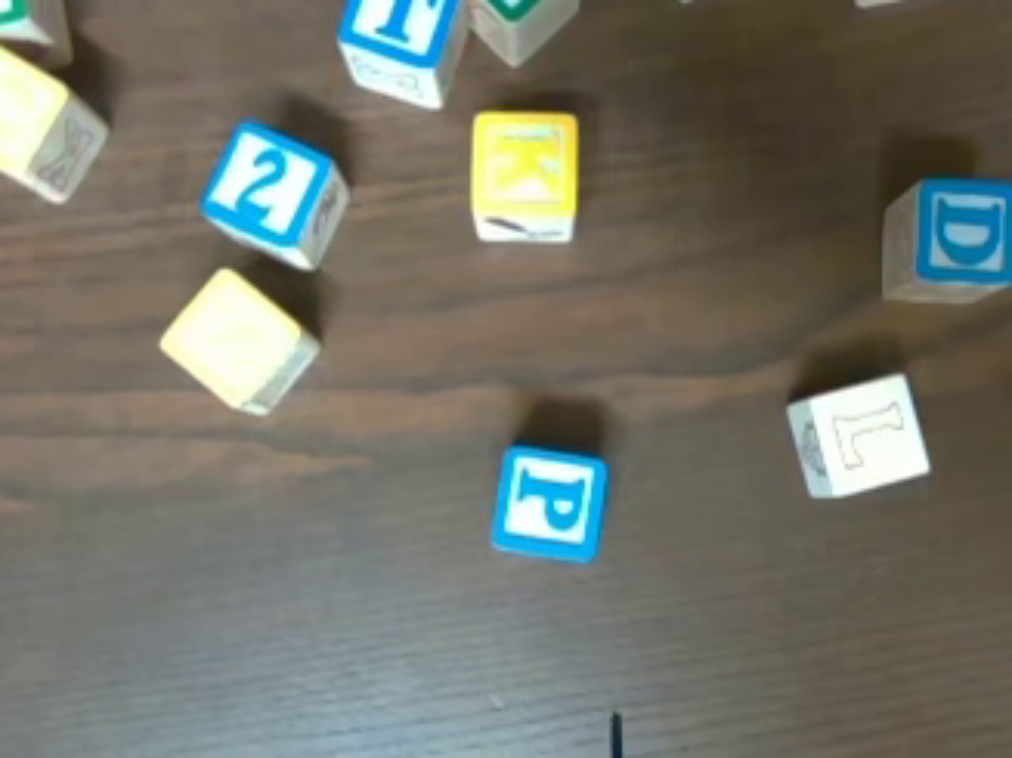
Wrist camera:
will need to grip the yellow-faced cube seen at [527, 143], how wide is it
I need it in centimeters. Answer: 3.0 cm.
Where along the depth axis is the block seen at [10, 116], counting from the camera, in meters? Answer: 0.286 m.
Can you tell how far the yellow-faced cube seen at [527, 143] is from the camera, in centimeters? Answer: 29.2 cm.
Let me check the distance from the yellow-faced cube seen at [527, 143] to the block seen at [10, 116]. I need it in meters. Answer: 0.148 m.
